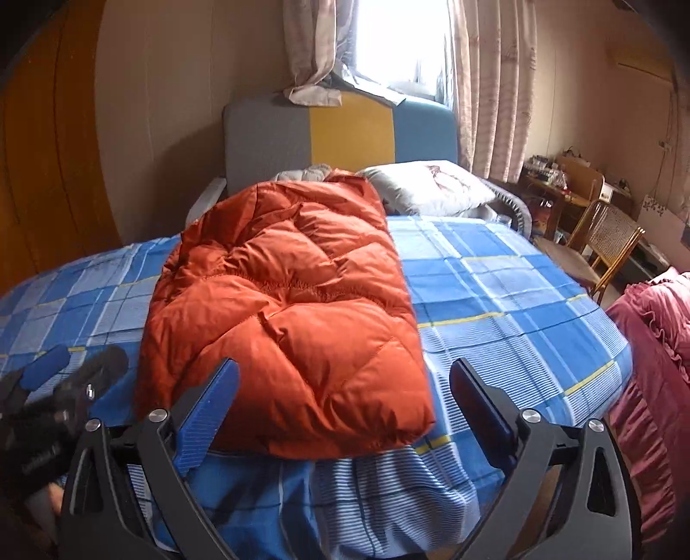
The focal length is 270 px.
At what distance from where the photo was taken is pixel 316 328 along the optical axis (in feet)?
0.52

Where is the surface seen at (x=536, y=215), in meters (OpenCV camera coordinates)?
(1.270, -0.479, 1.376)

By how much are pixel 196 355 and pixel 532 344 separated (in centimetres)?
37.6

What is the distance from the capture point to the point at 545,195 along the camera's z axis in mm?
1301

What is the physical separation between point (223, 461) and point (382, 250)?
0.785 feet

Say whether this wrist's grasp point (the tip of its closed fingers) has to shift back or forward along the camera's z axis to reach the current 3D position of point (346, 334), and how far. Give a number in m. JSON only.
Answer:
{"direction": "forward", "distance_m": 0.033}

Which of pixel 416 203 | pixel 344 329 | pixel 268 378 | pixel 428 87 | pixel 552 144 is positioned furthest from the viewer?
pixel 552 144

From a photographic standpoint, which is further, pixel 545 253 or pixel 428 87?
pixel 428 87

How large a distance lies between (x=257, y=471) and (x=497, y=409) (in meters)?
0.19

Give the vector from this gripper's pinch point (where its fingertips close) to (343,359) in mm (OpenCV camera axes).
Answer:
(-1, 5, 22)

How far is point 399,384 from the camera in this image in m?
0.15

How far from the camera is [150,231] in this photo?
1261 millimetres

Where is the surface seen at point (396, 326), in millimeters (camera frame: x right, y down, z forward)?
(37, 28, 188)

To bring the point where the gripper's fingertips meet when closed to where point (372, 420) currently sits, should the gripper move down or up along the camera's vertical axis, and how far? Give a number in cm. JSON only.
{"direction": "down", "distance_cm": 3.9}

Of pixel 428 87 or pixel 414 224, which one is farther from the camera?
pixel 428 87

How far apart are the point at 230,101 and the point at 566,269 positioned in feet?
5.63

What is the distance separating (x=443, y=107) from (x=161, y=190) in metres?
1.56

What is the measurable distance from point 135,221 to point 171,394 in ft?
5.40

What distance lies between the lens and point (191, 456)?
63mm

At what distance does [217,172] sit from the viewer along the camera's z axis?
1173mm

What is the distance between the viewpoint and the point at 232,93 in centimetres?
96.0

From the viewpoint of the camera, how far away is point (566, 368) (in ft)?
0.82

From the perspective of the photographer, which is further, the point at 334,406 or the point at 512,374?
the point at 512,374

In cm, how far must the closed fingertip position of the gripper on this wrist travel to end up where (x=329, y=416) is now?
3.7

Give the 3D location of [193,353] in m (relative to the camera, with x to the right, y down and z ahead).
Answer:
(-0.090, 0.039, 0.138)

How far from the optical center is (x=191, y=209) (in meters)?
0.67

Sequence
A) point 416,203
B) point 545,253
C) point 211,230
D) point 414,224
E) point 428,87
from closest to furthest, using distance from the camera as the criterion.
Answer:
point 211,230 → point 414,224 → point 416,203 → point 545,253 → point 428,87
